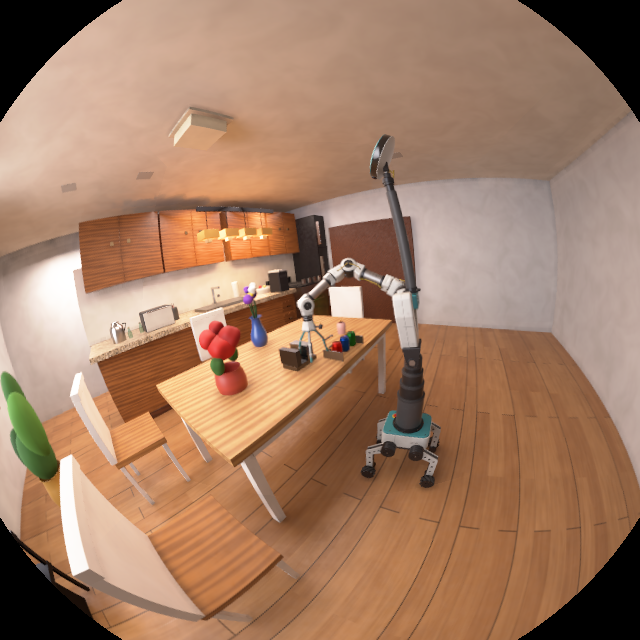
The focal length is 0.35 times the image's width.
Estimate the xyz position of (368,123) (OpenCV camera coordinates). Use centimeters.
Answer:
(45.3, -183.6, 152.1)

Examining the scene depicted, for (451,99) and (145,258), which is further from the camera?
(145,258)

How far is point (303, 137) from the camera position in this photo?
5.725ft

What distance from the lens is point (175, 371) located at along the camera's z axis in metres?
2.278

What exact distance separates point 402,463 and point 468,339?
2612 millimetres

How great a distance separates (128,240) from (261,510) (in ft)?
10.352

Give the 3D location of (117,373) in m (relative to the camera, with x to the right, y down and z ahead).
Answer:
(-2.144, 0.567, 1.674)

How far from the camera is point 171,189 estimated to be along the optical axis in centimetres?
218.8

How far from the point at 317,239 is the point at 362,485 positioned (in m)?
4.335

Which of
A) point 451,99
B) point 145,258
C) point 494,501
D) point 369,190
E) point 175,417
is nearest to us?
point 494,501

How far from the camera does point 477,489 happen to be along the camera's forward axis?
0.909m

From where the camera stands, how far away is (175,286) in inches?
113.05

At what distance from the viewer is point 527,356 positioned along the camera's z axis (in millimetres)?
2173

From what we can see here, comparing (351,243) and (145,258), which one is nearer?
(145,258)

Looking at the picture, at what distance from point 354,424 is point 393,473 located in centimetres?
62.9

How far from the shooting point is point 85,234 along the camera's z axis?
150.9cm

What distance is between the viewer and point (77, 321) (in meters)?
2.095

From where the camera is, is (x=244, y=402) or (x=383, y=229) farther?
(x=383, y=229)

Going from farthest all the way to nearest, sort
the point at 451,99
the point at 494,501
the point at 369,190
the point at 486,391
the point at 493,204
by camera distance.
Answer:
the point at 369,190
the point at 493,204
the point at 486,391
the point at 451,99
the point at 494,501

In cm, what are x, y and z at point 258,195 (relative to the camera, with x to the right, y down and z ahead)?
(-108.0, -218.6, 346.7)

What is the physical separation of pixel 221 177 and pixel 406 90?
2.366 m

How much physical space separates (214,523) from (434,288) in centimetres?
432.8

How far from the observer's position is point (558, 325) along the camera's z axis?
2283 mm
